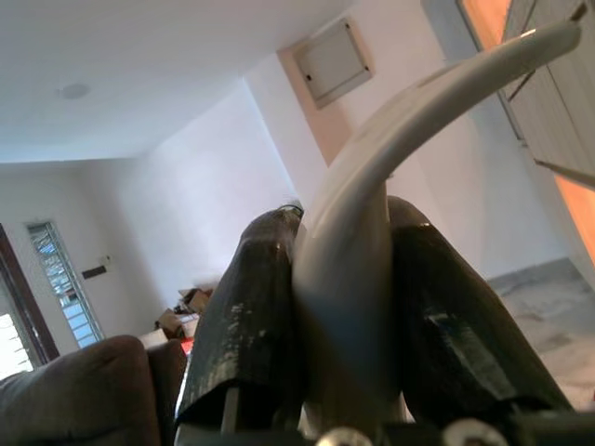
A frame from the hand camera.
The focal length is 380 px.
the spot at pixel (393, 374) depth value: 7 centimetres
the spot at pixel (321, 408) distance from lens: 7 centimetres
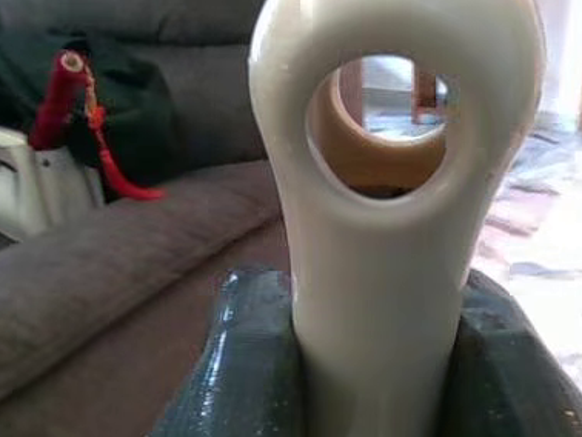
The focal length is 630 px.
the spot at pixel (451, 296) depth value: 7 centimetres
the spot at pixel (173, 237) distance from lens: 83 centimetres
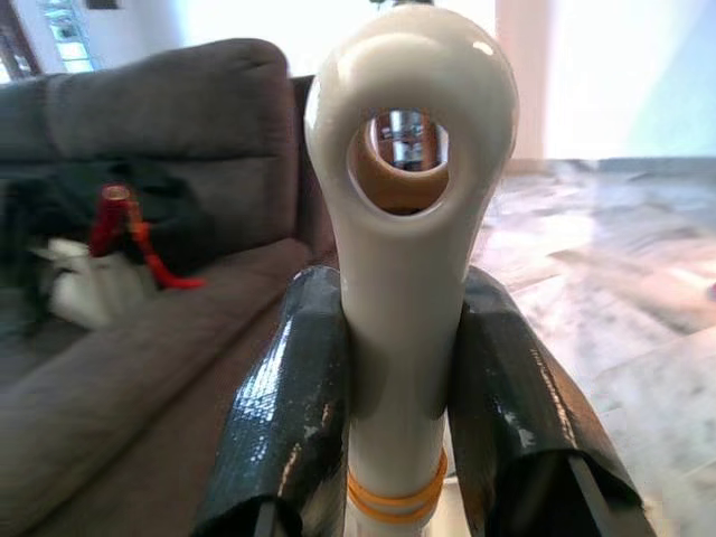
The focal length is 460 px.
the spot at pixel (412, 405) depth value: 8 centimetres
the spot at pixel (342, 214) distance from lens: 6 centimetres
